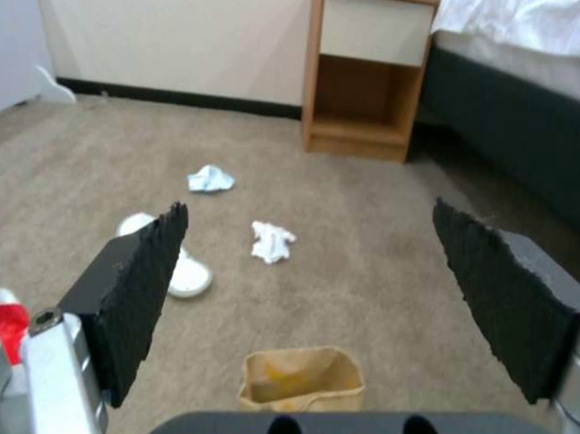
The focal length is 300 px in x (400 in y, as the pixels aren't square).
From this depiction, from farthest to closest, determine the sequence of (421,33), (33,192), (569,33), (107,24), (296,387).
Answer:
(107,24) > (421,33) > (33,192) > (569,33) > (296,387)

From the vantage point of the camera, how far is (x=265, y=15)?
4.263ft

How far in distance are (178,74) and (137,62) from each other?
18.1 cm

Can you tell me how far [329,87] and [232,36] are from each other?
1.516 feet

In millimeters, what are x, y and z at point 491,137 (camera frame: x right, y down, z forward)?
(521, -154, 786)

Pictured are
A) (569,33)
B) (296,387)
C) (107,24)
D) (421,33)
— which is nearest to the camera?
(296,387)

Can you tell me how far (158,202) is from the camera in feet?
2.705

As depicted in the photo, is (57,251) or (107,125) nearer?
(57,251)

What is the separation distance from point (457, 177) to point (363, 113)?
0.453m

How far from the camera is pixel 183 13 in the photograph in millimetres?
1283

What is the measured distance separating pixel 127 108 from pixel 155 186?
2.055ft

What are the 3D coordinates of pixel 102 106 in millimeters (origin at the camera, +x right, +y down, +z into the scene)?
(-815, -360, 1305)

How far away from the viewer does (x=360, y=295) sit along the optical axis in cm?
65.8

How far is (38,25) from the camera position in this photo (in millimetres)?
1250

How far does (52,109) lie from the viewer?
1220 mm

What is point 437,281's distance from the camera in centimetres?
72.0

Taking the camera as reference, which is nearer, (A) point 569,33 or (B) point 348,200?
(A) point 569,33

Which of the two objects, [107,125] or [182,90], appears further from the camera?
[182,90]

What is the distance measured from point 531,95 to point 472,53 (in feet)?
0.898

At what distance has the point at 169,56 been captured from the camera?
4.431 feet

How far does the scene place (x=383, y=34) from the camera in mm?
1034

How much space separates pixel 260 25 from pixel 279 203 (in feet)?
2.421

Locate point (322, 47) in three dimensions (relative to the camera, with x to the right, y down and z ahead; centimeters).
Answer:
(11.4, -44.0, 105.1)
